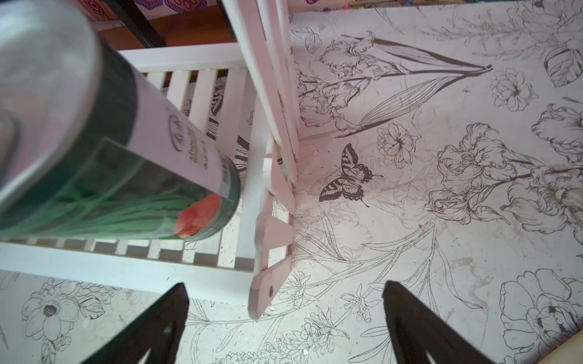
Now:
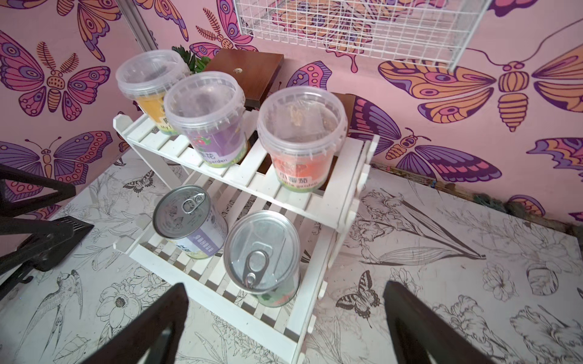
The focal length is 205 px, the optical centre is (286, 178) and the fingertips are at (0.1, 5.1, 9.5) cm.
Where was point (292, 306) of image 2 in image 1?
[238, 222]
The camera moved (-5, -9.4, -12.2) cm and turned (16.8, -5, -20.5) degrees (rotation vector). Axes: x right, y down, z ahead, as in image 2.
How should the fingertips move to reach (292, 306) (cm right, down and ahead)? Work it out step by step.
Same point in image 1: (238, 222)
Lens distortion: small
Without the rotation = (238, 222) rotated by (-16.8, 5, 20.5) degrees = (228, 269)
Shift in x = 228 - 292 = -64 px
Pixels from centre = 228 - 286 = -58 px
Depth = (focal length * move right - pixels from centre * move ahead) / shift = (205 * (-5) - (-58) * (-12.2)) / (-64) = (-1025 - 707.6) / (-64) = -1732.6 / (-64) = 27.1 cm
Right of the camera ~ 0.8 cm
Down from the camera ~ 15.9 cm
From the fingertips = (right, down, depth) - fingertips = (0.8, 15.9, 27.1) - (0.1, 5.1, 9.5) = (0.7, 10.8, 17.6) cm
Would the fingertips close on that exact spot? no
